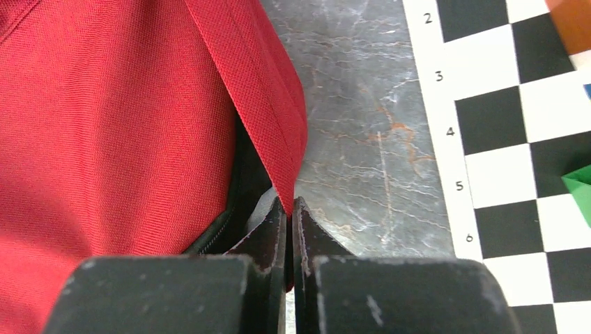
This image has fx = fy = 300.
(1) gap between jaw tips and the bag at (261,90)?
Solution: 55 mm
